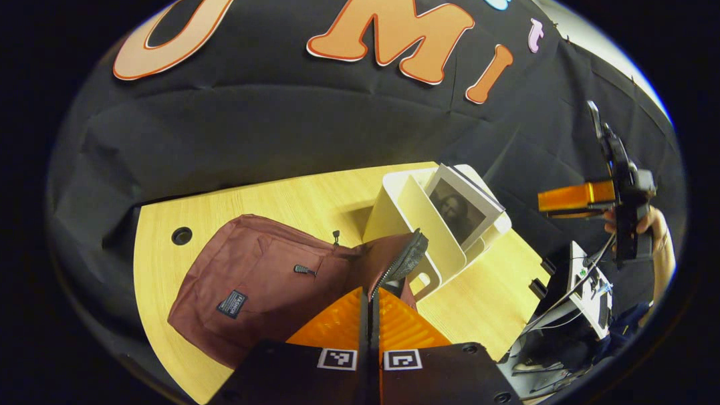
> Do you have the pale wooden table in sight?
yes
